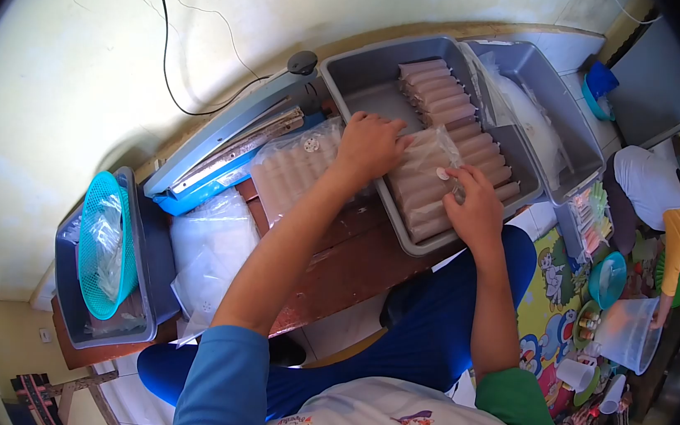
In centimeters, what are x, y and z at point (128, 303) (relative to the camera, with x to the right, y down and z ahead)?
(-50.9, 21.2, 42.2)

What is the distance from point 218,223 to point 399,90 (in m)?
0.492

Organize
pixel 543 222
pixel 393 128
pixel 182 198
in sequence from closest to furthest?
1. pixel 393 128
2. pixel 182 198
3. pixel 543 222

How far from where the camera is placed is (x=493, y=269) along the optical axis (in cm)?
30.3

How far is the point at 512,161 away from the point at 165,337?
0.859m

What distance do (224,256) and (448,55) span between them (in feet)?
2.160

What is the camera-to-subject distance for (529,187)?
38.6cm

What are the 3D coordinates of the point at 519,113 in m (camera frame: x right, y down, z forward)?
(0.434, -0.245, 0.468)

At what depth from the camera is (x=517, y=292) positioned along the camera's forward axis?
0.367 m

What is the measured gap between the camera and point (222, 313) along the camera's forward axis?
26.0 centimetres

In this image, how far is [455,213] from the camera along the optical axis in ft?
1.106

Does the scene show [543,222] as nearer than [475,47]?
No

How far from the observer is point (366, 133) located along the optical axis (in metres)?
0.350

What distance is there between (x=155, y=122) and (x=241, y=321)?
17.90 inches

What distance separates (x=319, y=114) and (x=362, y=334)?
24.70 inches

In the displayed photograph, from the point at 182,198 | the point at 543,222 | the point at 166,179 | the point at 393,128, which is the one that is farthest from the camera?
the point at 543,222

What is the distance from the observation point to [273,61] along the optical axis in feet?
1.473

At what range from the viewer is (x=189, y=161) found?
1.285 ft

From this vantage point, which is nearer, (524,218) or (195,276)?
(195,276)

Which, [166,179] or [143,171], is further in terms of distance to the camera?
[143,171]

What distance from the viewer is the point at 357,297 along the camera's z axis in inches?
18.22

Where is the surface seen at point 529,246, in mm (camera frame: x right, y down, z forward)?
(349, 57, 369)

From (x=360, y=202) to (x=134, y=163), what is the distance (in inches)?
23.59
